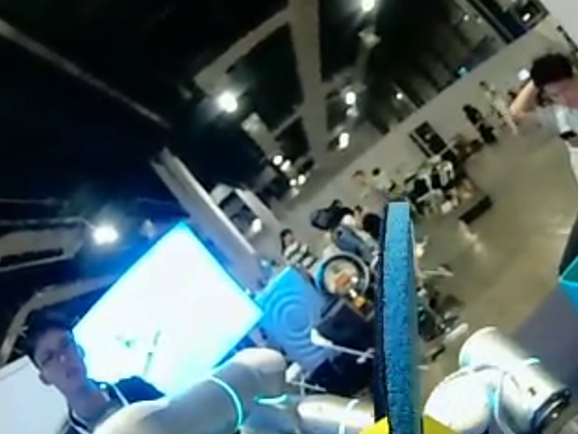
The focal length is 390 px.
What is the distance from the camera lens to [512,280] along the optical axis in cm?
267.4

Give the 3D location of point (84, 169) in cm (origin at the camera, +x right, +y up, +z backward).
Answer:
(-334.6, 84.0, -563.6)

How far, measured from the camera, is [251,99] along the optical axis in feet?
22.978

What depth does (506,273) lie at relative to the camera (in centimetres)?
287.3

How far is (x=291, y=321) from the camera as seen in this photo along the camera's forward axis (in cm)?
325.5

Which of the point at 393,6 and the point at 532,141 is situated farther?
the point at 393,6

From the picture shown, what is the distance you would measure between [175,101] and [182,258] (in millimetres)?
4750

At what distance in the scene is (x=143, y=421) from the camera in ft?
1.123

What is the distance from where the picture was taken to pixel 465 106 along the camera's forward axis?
6.427 metres

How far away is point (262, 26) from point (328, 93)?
224.6 centimetres

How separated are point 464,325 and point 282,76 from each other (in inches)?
223.40

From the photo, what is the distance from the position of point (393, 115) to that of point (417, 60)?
1.277m

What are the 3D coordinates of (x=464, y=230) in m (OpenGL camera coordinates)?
(2.314, -0.156, -4.821)

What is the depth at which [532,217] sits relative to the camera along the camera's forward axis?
3317mm

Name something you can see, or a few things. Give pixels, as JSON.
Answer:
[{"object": "insole", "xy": [402, 321]}]

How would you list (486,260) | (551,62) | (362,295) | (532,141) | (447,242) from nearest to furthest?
(551,62), (362,295), (486,260), (447,242), (532,141)

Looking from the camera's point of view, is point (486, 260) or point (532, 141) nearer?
point (486, 260)

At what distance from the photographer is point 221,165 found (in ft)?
24.068
